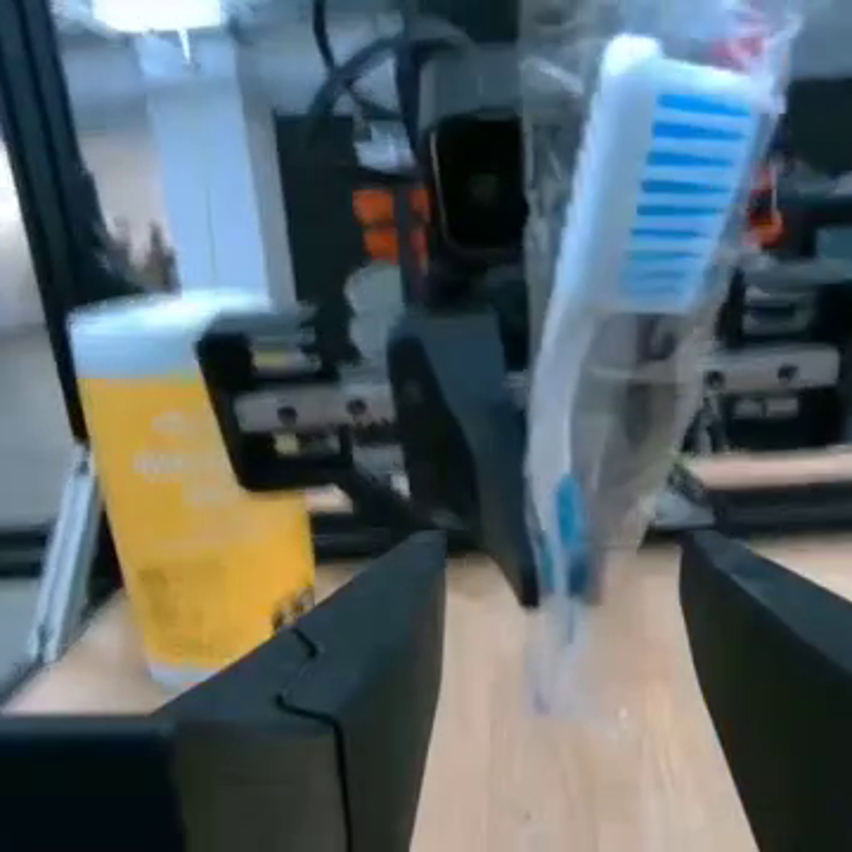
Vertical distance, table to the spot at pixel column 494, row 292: 23 centimetres
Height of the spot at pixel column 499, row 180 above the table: 26 centimetres
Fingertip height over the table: 21 centimetres
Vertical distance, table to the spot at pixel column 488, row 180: 26 centimetres
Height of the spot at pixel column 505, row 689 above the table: 0 centimetres
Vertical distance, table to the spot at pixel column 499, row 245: 25 centimetres
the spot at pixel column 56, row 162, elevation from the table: 30 centimetres
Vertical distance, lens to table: 26 centimetres
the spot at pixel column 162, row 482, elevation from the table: 13 centimetres
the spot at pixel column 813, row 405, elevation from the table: 19 centimetres
